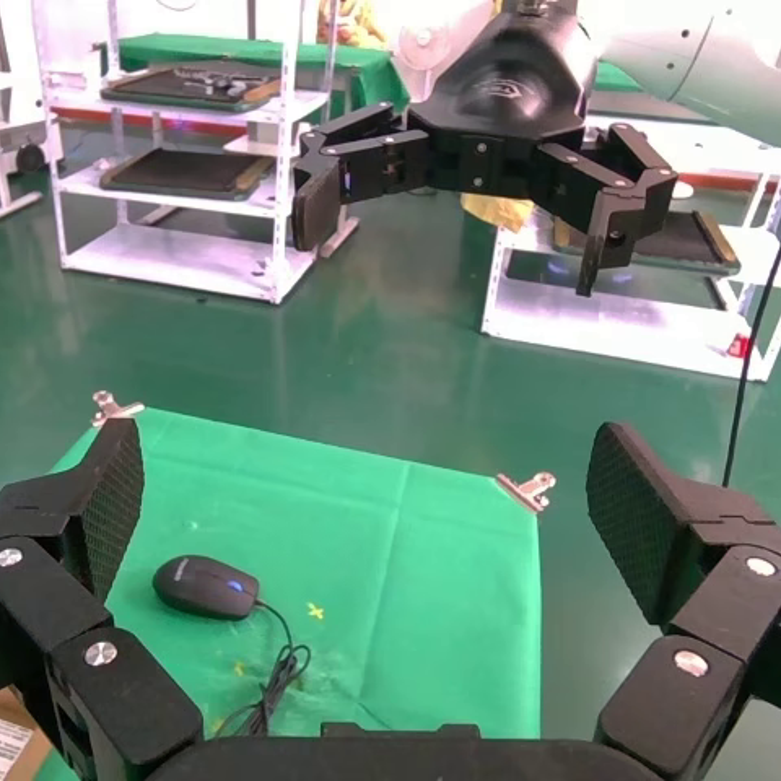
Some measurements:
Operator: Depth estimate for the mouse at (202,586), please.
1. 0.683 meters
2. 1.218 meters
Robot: 1. 0.683 meters
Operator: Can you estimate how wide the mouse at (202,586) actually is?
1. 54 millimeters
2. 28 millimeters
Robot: 1. 54 millimeters
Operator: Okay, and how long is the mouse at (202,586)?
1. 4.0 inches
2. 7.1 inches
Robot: 1. 4.0 inches
